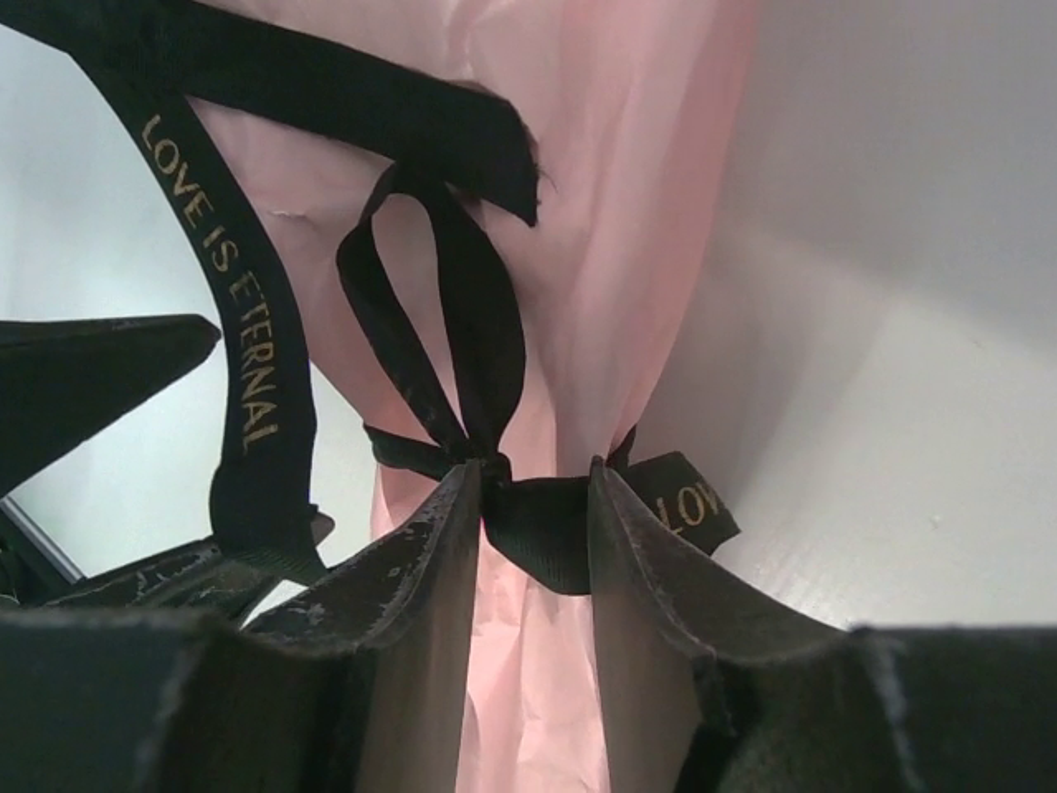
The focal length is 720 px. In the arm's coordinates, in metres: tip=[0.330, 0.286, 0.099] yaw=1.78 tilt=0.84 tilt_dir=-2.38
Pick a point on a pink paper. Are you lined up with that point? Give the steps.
Pink paper: pixel (615, 73)
Spot straight below the gripper: (537, 475)
Gap right in the picture ≈ 0.005 m
Gap up in the picture ≈ 0.084 m
Picture right, in the arm's axes = (cos(yaw), sin(yaw)) = (cos(1.78), sin(1.78)) = (-0.208, 0.978)
Picture up, in the arm's axes = (-sin(yaw), cos(yaw)) = (-0.978, -0.208)
Move = gap right × picture right + gap up × picture up = 0.005 × (-0.208, 0.978) + 0.084 × (-0.978, -0.208) = (-0.083, -0.013) m
Goal = tip + move = (0.330, 0.286) + (-0.083, -0.013) = (0.247, 0.273) m
Length of the move = √((-0.083)² + (-0.013)²) = 0.084 m
Lined up (within 0.02 m)? 0.084 ≥ 0.02, so no
